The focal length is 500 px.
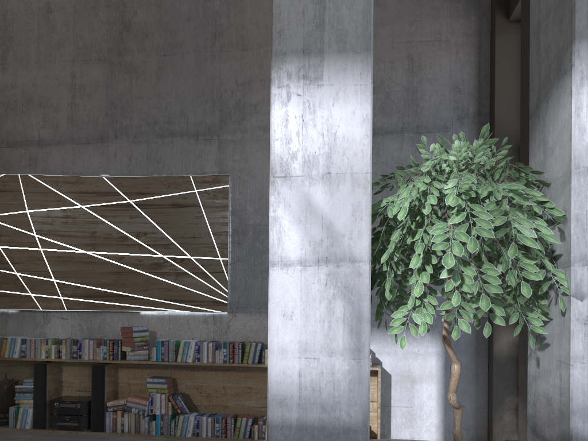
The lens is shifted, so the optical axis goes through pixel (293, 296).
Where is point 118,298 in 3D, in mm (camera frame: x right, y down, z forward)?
(-1965, 22, 5623)

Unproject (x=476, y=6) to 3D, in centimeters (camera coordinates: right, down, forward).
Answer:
(190, -300, 522)

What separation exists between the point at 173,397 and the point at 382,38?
14.4 ft

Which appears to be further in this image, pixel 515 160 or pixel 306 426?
pixel 515 160

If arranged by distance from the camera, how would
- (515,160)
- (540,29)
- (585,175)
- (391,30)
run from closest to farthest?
(585,175), (540,29), (515,160), (391,30)

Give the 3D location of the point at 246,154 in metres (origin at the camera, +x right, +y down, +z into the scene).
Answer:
(-0.53, -1.55, 5.52)

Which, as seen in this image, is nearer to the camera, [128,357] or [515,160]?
[515,160]

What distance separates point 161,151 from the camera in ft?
18.5

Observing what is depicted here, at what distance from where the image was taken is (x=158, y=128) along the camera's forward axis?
566 centimetres

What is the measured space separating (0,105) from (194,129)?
2.39 m

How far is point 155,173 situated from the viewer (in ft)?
18.6

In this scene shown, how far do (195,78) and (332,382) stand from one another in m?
4.72

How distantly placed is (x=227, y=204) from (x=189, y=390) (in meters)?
2.10

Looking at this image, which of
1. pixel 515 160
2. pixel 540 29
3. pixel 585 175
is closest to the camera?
pixel 585 175

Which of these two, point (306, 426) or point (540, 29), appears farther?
point (540, 29)

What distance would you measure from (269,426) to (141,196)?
430 centimetres

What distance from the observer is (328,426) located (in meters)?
1.99

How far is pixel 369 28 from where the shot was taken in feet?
6.49

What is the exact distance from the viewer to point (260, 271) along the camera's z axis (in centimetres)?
549

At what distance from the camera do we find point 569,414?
1.88 metres

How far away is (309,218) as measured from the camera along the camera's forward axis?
78.9 inches

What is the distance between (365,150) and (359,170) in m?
0.08

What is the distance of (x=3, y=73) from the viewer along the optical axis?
592 cm
